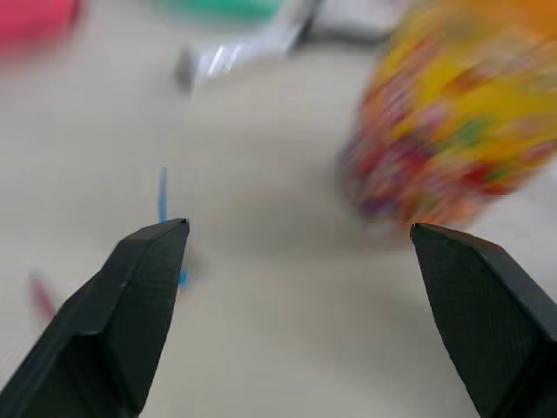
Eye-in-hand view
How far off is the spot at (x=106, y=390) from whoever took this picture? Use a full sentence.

As far as I can tell, the spot at (x=106, y=390) is 0.062 meters from the camera.

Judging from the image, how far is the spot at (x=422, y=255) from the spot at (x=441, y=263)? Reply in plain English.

Straight-line distance, the spot at (x=422, y=255) to the spot at (x=441, y=263): 0.012 meters.

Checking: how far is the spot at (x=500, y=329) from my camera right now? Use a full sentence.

From the viewpoint of this photo, the spot at (x=500, y=329) is 0.064 meters away.

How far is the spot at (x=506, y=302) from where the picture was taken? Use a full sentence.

Measured from the camera, the spot at (x=506, y=302) is 0.063 meters away.

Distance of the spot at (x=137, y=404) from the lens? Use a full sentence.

The spot at (x=137, y=404) sits 0.066 meters from the camera.

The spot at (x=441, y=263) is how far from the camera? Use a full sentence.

The camera is separated from the spot at (x=441, y=263) by 0.086 meters.

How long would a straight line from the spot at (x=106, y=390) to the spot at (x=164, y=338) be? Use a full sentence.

The real-world distance between the spot at (x=106, y=390) and the spot at (x=164, y=338) is approximately 0.020 meters.

